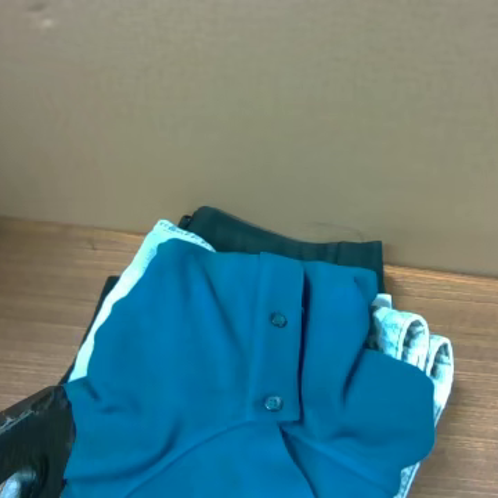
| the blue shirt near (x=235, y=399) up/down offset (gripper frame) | 14 centimetres down |
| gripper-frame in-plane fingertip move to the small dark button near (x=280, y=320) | 1 centimetre left and 12 centimetres down |
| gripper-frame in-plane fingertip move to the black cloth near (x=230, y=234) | 6 centimetres left and 11 centimetres down |
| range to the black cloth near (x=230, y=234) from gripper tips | 37 centimetres |
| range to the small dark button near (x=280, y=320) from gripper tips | 23 centimetres |
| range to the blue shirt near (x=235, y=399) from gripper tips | 20 centimetres |
